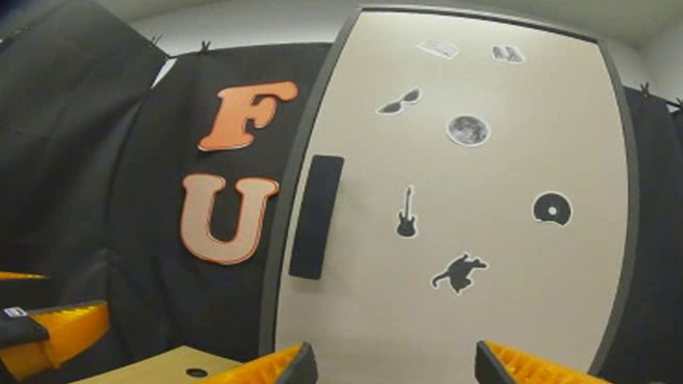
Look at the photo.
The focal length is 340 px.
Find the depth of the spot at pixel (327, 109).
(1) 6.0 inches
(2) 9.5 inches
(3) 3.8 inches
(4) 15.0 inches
4
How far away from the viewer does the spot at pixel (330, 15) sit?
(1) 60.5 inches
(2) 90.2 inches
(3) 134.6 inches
1
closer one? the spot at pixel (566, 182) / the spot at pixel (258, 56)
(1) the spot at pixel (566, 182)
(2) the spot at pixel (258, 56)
1
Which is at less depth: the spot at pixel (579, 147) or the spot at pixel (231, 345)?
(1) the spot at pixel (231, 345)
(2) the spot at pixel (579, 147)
2
